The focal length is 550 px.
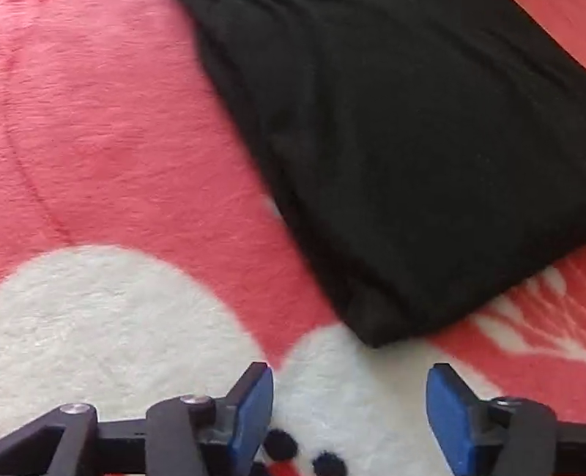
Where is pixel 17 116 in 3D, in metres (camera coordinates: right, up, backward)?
(-0.125, 0.054, -0.219)

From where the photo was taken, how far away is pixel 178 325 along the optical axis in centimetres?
17.6

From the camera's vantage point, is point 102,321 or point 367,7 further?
point 367,7

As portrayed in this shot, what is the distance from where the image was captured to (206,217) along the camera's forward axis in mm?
207

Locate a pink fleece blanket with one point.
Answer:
(50, 98)

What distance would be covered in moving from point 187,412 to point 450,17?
0.299m

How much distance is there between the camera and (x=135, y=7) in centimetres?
29.1

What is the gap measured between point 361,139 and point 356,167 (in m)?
0.017

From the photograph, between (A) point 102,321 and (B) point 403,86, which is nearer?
(A) point 102,321

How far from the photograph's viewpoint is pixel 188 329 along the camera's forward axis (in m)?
0.176

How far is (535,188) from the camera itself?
9.04 inches

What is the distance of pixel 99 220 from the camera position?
0.640 feet

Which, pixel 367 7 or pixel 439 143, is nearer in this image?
pixel 439 143

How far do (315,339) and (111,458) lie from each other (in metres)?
0.103

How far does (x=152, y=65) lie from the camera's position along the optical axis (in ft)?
0.849

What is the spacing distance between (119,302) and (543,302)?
0.167m

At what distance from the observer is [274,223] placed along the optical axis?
0.693 feet

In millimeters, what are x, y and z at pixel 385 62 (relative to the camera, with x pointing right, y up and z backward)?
(46, 90, -264)
